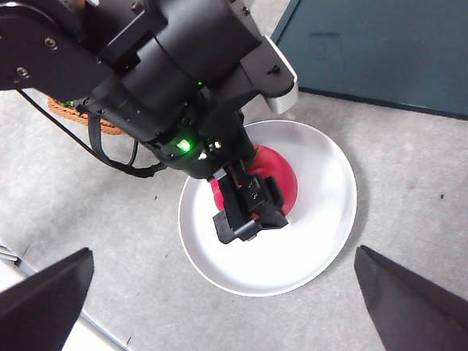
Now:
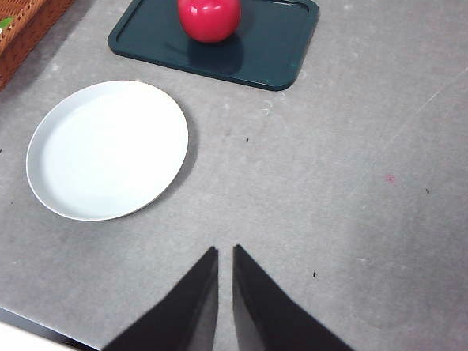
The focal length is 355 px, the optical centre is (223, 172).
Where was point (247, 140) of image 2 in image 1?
[442, 197]
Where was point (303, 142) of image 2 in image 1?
out of view
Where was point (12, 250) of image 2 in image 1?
[167, 311]
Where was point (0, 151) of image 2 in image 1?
[155, 197]
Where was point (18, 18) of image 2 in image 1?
hidden
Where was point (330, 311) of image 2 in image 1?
out of view
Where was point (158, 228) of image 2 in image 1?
[320, 312]
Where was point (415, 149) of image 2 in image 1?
out of view
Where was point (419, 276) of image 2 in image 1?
out of view
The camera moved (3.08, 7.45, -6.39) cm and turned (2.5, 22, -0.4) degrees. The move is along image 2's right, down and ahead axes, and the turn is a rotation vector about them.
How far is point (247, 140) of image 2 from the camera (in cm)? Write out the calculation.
In image 1: (442, 197)
Lens distortion: small
Without the rotation = (442, 197) rotated by (-2.5, -22, 0.4) degrees = (284, 209)
Parallax in y = 209 - 140 = 69 px
Pixels from centre = 209 - 172 = 37 px
Depth = (focal length * move down - pixels from centre * move ahead) / parallax = (355 * 7.45 - 37 * (-6.39)) / 69 = (2644.75 - (-236.43)) / 69 = 2881.18 / 69 = 41.8 cm
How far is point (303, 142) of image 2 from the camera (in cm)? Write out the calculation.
In image 1: out of view, so can't triangulate
Depth by eye ~ 40.8 cm
